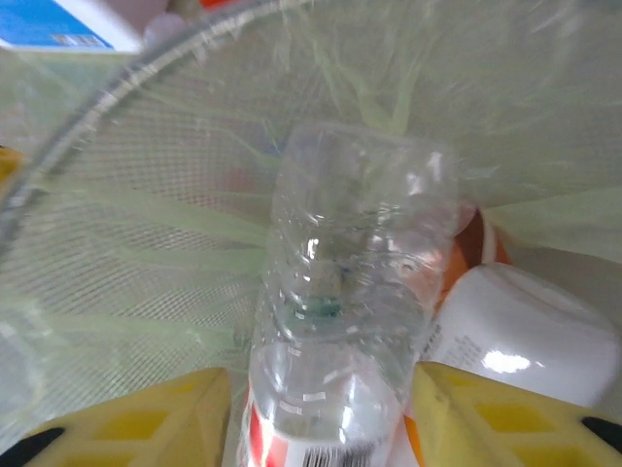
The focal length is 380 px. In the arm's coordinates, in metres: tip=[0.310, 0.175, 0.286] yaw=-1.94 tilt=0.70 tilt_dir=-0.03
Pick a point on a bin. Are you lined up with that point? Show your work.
Bin: pixel (118, 244)
Spot straight below the gripper: (358, 359)
Gap right in the picture ≈ -0.098 m
Gap up in the picture ≈ 0.048 m
Picture right, in the arm's axes = (cos(yaw), sin(yaw)) = (cos(-1.94), sin(-1.94)) = (-0.361, -0.933)
Picture up, in the arm's axes = (-sin(yaw), cos(yaw)) = (0.933, -0.361)
Move = gap right × picture right + gap up × picture up = -0.098 × (-0.361, -0.933) + 0.048 × (0.933, -0.361) = (0.080, 0.074) m
New position = tip + move = (0.310, 0.175) + (0.080, 0.074) = (0.390, 0.249) m
Distance to move = √(0.080² + 0.074²) = 0.109 m
Lined up (within 0.02 m)? 0.109 ≥ 0.02, so no
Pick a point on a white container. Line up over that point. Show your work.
White container: pixel (525, 336)
Spot straight below the gripper: (358, 359)
Gap right in the picture ≈ 0.061 m
Gap up in the picture ≈ 0.008 m
Picture right, in the arm's axes = (cos(yaw), sin(yaw)) = (cos(-1.94), sin(-1.94)) = (-0.361, -0.933)
Picture up, in the arm's axes = (-sin(yaw), cos(yaw)) = (0.933, -0.361)
Move = gap right × picture right + gap up × picture up = 0.061 × (-0.361, -0.933) + 0.008 × (0.933, -0.361) = (-0.015, -0.060) m
New position = tip + move = (0.310, 0.175) + (-0.015, -0.060) = (0.295, 0.115) m
Distance to move = √((-0.015)² + (-0.060)²) = 0.062 m
Lined up to begin with (within 0.02 m)? 0.062 ≥ 0.02, so no
